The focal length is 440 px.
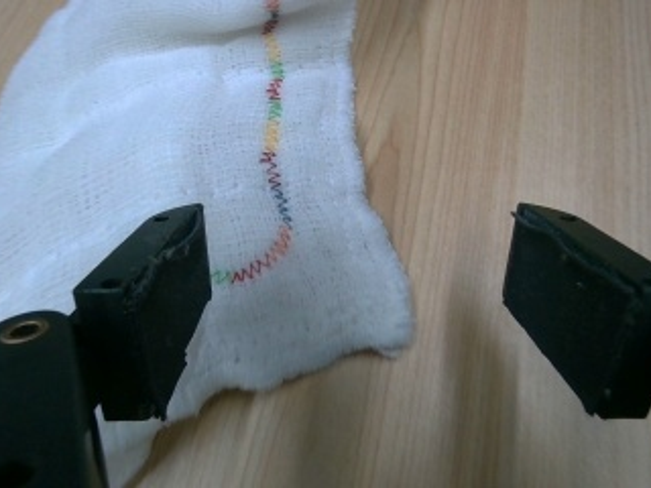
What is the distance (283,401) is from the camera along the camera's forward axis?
0.115 meters

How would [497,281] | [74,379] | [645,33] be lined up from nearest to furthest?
[74,379], [497,281], [645,33]

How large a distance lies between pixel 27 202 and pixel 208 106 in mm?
67

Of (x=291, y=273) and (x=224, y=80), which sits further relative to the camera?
(x=224, y=80)

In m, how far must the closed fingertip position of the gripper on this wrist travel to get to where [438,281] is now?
0.025

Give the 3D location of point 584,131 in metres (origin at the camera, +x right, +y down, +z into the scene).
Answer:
(0.081, -0.035, 0.136)

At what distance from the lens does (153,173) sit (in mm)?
141

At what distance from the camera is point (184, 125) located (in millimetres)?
150

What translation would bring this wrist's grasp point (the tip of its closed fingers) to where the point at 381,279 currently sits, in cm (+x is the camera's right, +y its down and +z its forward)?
(0.5, 0.8, 1.3)

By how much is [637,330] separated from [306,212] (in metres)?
0.091

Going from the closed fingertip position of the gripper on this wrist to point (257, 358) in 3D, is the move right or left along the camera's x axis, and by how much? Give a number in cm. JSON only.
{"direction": "left", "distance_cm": 2.9}

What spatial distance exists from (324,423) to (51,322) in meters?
0.068

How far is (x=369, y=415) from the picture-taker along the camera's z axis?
0.364 feet

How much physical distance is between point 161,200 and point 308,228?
45mm

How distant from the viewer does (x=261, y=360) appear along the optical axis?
4.70 inches

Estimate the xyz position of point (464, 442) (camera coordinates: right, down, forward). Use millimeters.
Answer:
(34, 48, 106)

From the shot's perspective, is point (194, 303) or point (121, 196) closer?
point (194, 303)

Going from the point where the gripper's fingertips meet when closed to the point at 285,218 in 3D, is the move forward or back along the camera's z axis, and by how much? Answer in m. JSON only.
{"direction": "forward", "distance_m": 0.024}

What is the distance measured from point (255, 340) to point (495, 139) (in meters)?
0.096

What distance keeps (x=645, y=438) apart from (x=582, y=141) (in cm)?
8.4

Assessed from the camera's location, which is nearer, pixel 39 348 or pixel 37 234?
pixel 39 348

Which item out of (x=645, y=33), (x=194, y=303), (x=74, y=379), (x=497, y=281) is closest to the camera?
(x=74, y=379)

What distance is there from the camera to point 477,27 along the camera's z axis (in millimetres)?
159

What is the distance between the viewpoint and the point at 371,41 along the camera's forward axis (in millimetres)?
161

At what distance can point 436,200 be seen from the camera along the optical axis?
133mm

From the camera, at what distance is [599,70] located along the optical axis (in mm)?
145

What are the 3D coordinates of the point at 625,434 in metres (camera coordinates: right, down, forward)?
(0.071, 0.045, 0.103)
